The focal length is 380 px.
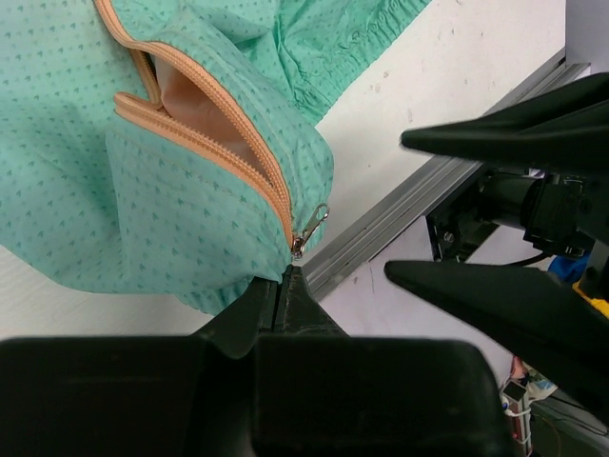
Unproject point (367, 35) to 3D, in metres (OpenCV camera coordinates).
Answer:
(0.057, -0.159, 0.301)

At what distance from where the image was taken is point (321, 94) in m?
0.28

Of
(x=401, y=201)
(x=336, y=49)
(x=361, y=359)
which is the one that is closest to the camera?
(x=361, y=359)

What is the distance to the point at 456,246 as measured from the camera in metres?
0.46

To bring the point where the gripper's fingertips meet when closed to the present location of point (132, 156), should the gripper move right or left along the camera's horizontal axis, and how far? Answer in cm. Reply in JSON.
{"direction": "left", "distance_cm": 5.1}

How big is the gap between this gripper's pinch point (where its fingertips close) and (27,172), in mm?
120

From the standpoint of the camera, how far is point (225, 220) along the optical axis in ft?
0.39

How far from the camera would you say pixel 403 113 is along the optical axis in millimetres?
356

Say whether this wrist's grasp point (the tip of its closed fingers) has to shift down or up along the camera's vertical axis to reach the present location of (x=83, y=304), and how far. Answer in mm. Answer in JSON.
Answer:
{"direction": "down", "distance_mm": 29}

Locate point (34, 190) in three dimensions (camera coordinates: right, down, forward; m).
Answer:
(-0.113, -0.018, 0.159)

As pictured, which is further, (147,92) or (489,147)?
(147,92)

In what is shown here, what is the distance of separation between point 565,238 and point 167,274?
0.38 metres

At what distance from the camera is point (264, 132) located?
144 mm

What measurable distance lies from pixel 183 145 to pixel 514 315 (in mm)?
127

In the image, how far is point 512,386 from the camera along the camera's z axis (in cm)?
71.5

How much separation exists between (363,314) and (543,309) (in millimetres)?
269

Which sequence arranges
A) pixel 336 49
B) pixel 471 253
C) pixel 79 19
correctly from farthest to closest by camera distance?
pixel 471 253 → pixel 336 49 → pixel 79 19

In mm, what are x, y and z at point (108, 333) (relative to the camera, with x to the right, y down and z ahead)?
(-127, 69, 251)

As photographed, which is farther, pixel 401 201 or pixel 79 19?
pixel 401 201

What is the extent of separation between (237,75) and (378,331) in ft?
1.13

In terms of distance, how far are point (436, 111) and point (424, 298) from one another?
293 millimetres

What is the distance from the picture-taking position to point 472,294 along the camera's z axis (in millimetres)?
141

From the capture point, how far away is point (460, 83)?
1.286ft

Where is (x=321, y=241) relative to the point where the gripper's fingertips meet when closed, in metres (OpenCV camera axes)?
(0.027, -0.008, 0.189)

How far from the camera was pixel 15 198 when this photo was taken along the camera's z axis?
0.16 metres

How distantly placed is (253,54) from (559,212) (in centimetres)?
32.3

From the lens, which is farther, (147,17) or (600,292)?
(147,17)
